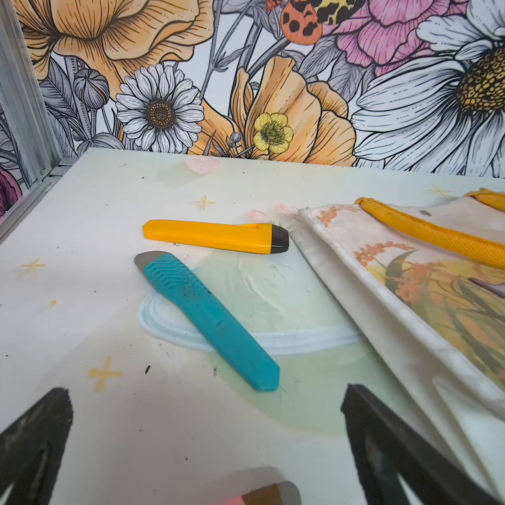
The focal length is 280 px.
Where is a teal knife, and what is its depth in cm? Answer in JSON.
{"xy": [167, 274], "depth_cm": 23.2}
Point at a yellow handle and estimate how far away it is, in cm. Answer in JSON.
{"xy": [498, 255], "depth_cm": 21.9}
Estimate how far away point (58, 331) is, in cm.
20.8
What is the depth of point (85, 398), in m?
0.18
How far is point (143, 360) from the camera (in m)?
0.20
